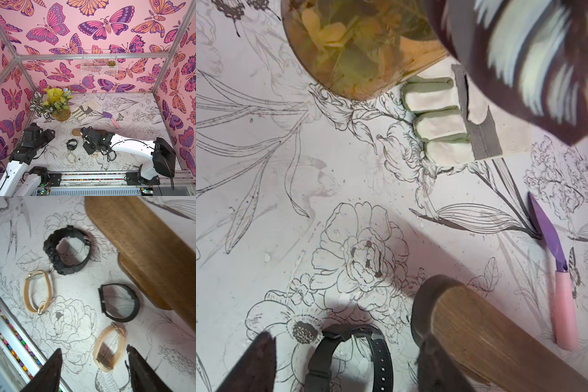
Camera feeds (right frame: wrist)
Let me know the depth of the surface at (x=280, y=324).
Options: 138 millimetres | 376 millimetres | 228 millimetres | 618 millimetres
228 millimetres
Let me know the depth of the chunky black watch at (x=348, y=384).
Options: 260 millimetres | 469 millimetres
260 millimetres
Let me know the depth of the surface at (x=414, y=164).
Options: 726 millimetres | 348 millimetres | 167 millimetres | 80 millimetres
348 millimetres
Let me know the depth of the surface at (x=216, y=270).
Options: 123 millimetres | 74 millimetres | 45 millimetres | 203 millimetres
203 millimetres
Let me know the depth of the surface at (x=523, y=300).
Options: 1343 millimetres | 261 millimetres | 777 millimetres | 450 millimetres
450 millimetres
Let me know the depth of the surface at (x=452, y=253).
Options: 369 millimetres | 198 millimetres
369 millimetres
